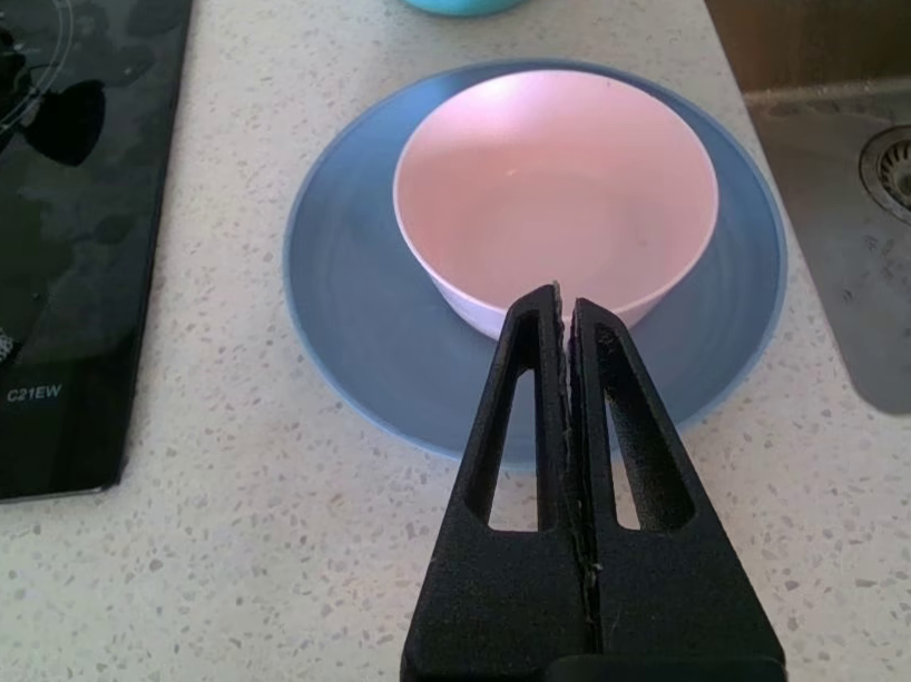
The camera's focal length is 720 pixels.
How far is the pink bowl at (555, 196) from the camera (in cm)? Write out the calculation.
True size ~ 8.5 cm
Edge pixels: (547, 70), (561, 283)
Size in the image = sqrt((561 - 547)**2 + (283 - 70)**2) = 213 px
Distance from the camera = focal length * true size / size in the image = 720 * 8.5 / 213 = 28.7 cm
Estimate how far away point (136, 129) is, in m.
0.33
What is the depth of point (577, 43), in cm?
36.7
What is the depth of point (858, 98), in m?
0.62
